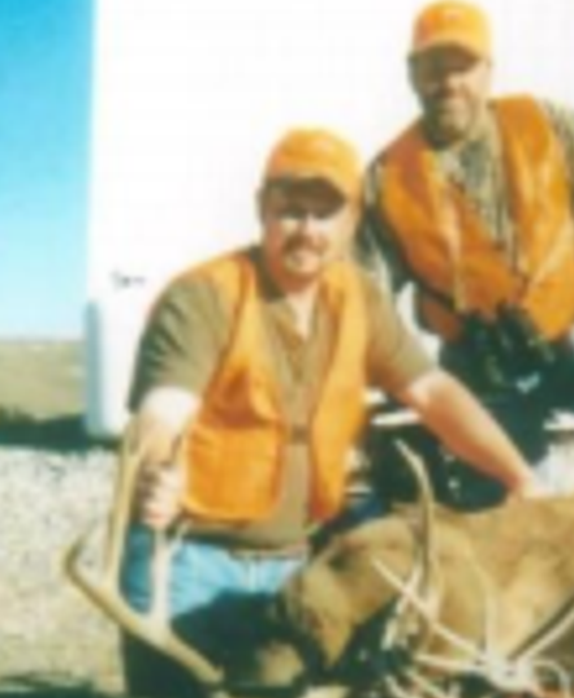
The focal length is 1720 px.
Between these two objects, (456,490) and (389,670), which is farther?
(456,490)

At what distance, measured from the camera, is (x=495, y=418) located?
4.82 meters

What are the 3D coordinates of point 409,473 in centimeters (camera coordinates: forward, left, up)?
(444, -32, -32)

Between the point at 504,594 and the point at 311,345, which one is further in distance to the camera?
the point at 311,345

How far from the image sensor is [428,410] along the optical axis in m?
4.46

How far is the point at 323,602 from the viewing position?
10.9 ft

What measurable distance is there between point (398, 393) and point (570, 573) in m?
1.12

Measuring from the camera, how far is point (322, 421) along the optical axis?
4.22 meters

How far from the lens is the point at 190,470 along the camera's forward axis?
4212 mm

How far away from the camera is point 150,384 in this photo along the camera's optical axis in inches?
162

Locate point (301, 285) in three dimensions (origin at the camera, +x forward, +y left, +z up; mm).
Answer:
(4287, -36, 157)

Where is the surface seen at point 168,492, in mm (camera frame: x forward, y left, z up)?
(3992, 273, -333)

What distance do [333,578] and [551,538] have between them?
1.62 ft

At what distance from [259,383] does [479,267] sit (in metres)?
1.10

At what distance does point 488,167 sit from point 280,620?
2105 millimetres

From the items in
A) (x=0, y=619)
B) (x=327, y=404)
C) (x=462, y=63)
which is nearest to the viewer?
(x=327, y=404)

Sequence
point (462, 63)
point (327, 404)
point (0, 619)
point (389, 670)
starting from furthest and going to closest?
point (0, 619) → point (462, 63) → point (327, 404) → point (389, 670)

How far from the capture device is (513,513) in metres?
3.63

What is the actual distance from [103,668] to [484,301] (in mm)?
2913

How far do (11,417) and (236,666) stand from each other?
13881 mm

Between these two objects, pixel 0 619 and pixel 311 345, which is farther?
pixel 0 619

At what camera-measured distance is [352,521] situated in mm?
4289

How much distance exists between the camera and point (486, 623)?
325 centimetres
